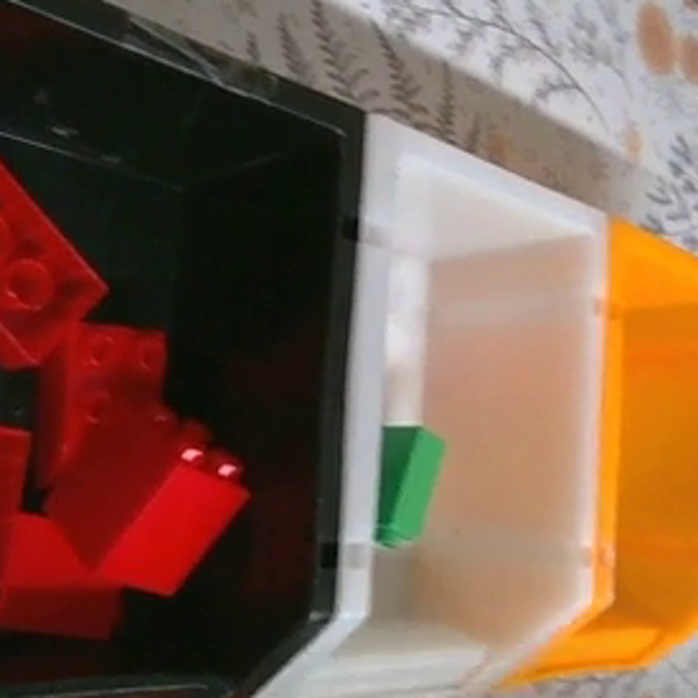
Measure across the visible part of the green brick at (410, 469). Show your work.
Real size ~ 4.0 cm
Edge pixels: (406, 540), (413, 426)
Apparent size = sqrt((413 - 406)**2 + (540 - 426)**2) = 114 px
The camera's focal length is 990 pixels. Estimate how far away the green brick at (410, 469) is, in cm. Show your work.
Distance = focal length * real size / apparent size = 990 * 4.0 / 114 = 34.7 cm
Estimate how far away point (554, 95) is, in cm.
47.4
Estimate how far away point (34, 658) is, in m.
0.260
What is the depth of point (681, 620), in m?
0.439
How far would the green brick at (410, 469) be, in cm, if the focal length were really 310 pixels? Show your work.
Distance = focal length * real size / apparent size = 310 * 4.0 / 114 = 10.9 cm
